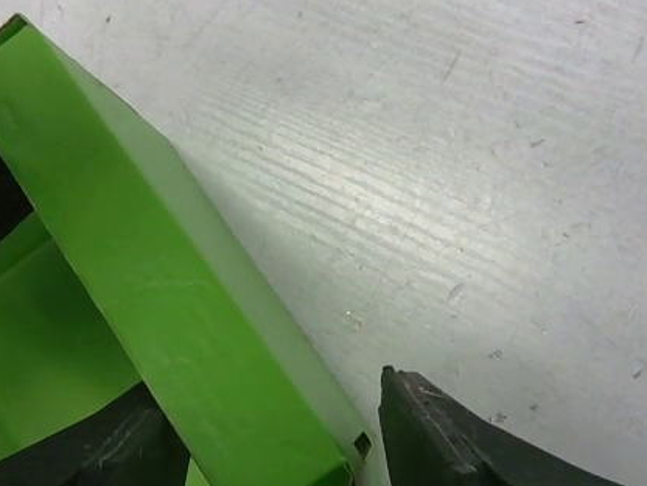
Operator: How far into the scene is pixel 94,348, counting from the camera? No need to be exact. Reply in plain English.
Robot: The z-distance from the camera to pixel 94,348 is 21 centimetres.
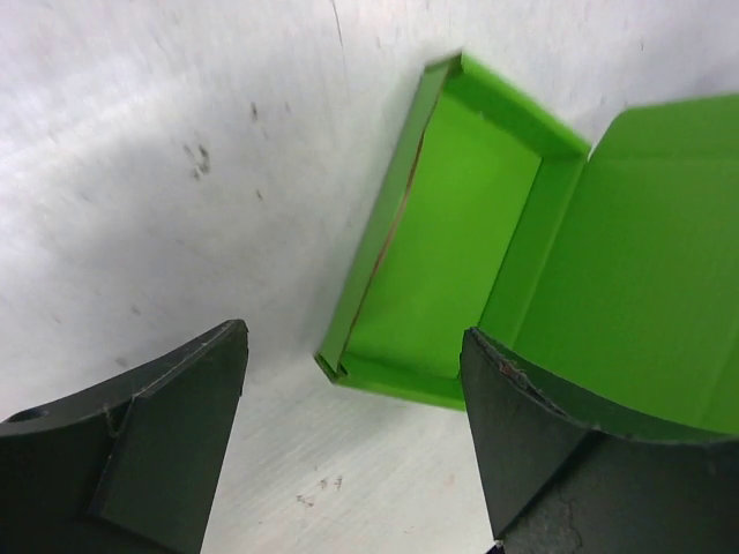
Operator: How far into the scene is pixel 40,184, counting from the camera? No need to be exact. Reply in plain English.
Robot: The z-distance from the camera to pixel 40,184 is 14 centimetres.
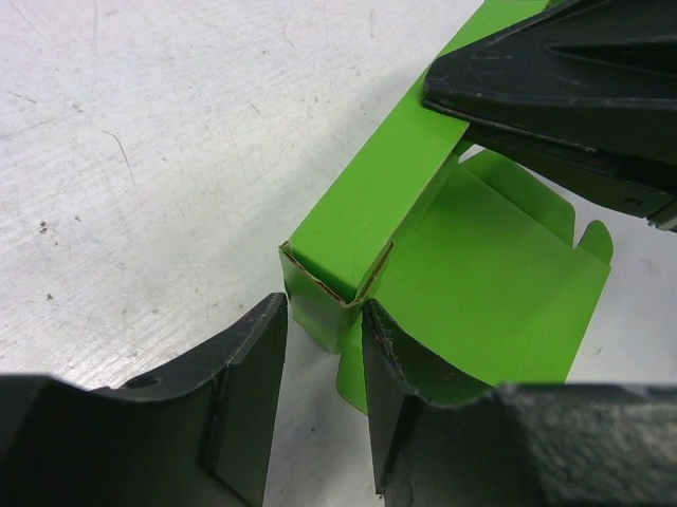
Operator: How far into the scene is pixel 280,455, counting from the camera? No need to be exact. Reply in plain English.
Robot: The z-distance from the camera to pixel 280,455 is 16 centimetres.
